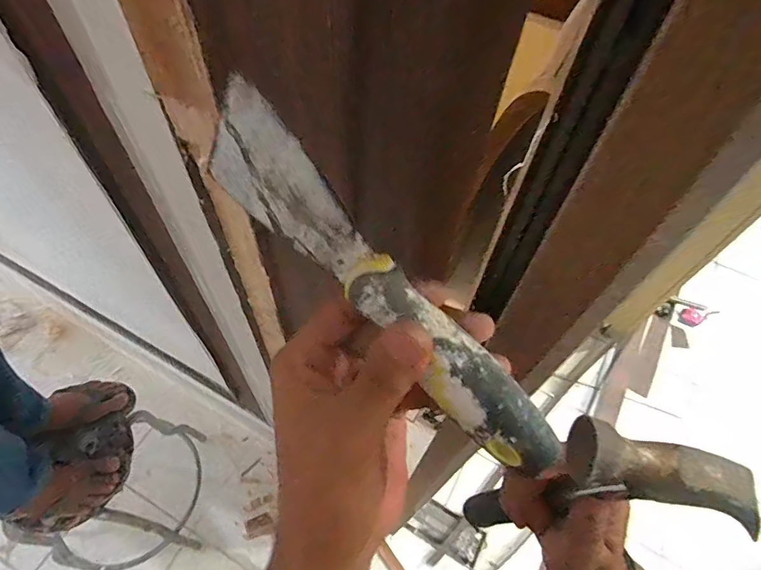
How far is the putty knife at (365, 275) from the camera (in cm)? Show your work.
Edge pixels: (224, 96), (557, 472)
True size across the view ~ 20.0 cm
Size in the image = sqrt((557 - 224)**2 + (472 - 96)**2) = 502 px
Focal length ~ 470 px
Distance = focal length * true size / size in the image = 470 * 20.0 / 502 = 18.7 cm
